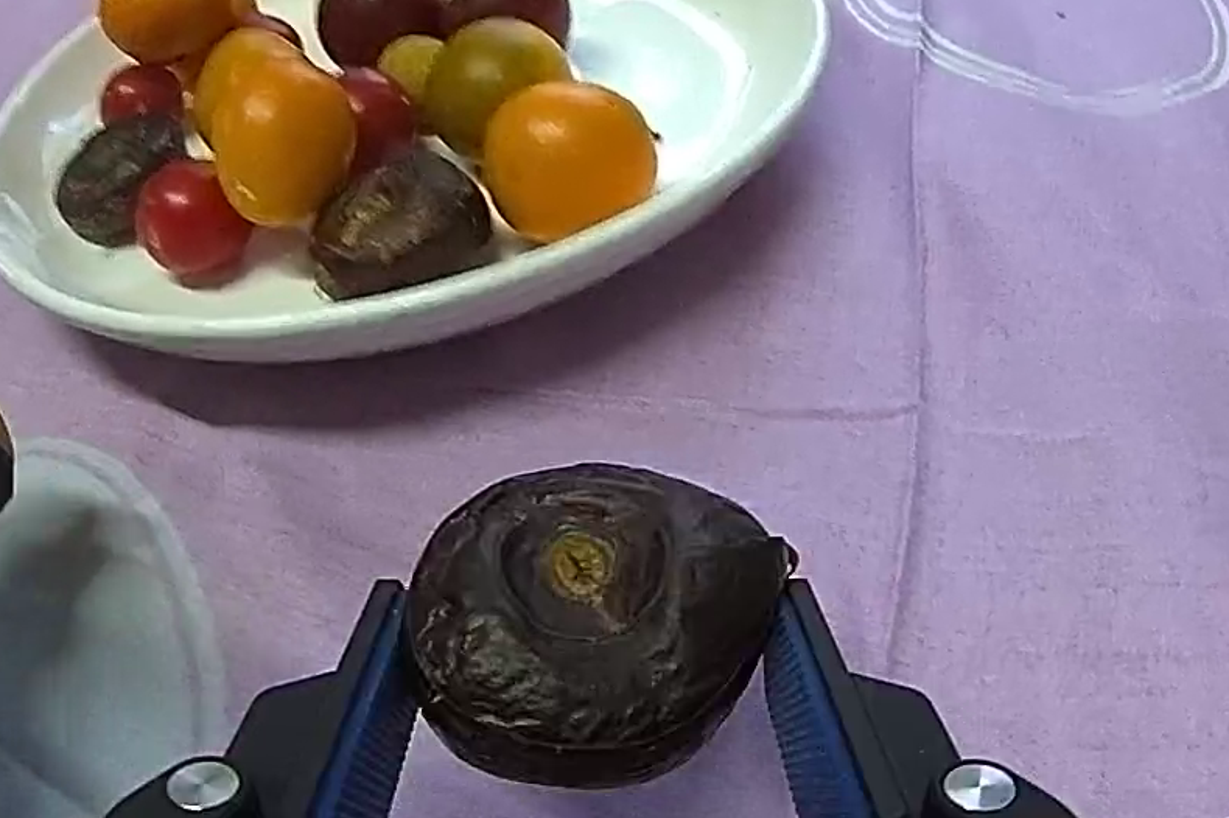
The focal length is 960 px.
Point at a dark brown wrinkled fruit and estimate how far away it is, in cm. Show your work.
Location: (590, 641)
Opposite edges: (416, 567), (747, 684)
Span in the image = sqrt((747 - 416)^2 + (684 - 567)^2) = 351 px
Actual span ≈ 4.3 cm
Depth = focal length * actual span / span in the image = 960 * 4.3 / 351 = 11.8 cm
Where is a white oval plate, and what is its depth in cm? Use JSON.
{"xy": [691, 56], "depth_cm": 28.1}
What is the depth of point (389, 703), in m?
0.103
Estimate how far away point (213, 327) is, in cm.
17.8
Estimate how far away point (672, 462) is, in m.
0.192
